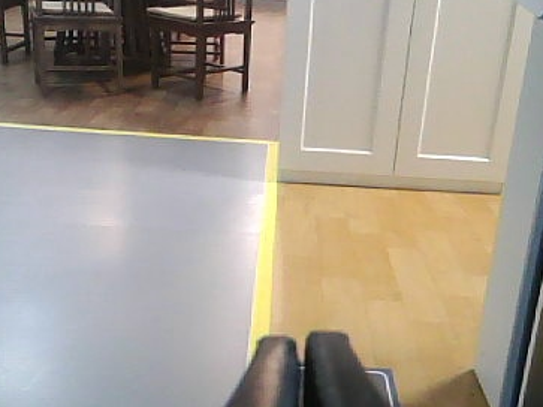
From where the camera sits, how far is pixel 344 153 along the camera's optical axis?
3.115m

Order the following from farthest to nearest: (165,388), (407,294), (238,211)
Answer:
(238,211) > (407,294) > (165,388)

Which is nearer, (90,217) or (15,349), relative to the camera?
(15,349)

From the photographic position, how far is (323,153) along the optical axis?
10.260 feet

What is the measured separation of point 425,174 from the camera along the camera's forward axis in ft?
10.199

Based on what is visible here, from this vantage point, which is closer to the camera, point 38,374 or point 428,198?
point 38,374

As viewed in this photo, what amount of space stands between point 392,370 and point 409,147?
1416 mm

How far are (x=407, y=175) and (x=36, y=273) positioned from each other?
5.154 feet

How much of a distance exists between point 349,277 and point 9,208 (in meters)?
1.299

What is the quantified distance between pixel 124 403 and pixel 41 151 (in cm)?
197.0

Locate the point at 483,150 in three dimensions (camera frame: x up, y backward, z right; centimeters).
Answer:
(22.2, -306.3, 88.9)

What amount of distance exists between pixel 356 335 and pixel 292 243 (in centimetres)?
62.7

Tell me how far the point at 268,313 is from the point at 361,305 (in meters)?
0.283

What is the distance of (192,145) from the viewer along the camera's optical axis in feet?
11.617

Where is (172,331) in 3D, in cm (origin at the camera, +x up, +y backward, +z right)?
(-34.1, -198.0, -26.2)

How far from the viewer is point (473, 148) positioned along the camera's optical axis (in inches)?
120.54

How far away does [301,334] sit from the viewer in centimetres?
199.7

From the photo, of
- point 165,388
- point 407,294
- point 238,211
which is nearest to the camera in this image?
point 165,388

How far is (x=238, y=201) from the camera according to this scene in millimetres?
2884

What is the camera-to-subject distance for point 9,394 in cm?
171.2

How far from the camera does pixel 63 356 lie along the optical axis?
1865 mm

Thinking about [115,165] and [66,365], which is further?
[115,165]

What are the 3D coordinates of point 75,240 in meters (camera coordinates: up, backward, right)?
(-0.124, -2.521, -0.657)
